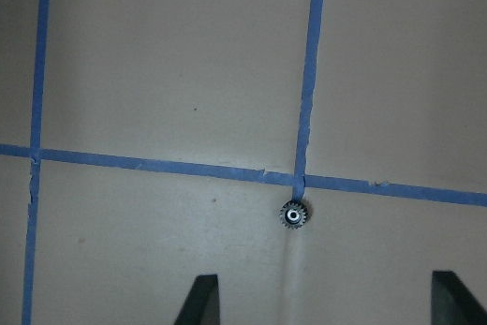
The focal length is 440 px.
**Question:** Width across the bearing gear, please.
**Answer:** 2.2 cm.

**Question:** Find the depth of the bearing gear.
**Answer:** 34.8 cm.

